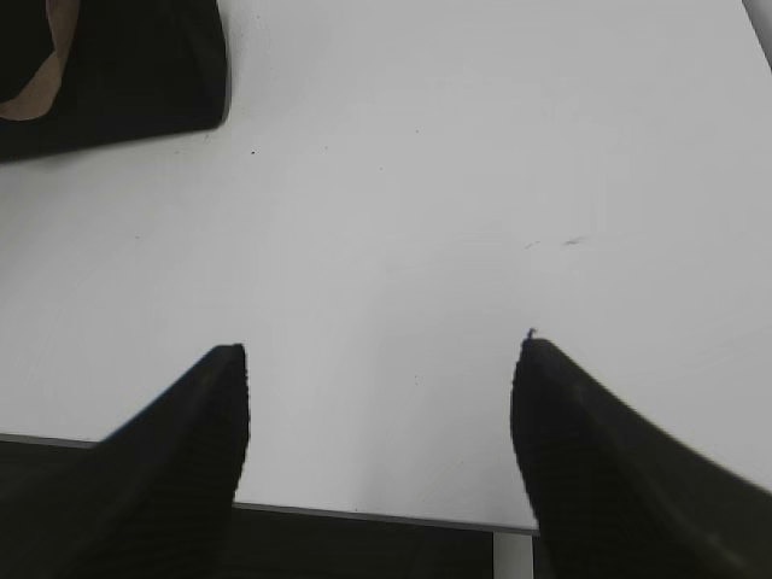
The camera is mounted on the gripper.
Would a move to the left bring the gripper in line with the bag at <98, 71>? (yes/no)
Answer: Yes
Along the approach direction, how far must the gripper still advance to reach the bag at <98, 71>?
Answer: 12.5 in along the approach axis.
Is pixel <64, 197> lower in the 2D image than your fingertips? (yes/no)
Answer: No.
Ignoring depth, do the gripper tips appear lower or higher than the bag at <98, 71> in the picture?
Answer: In the picture, the gripper tips appear lower than the bag at <98, 71>.
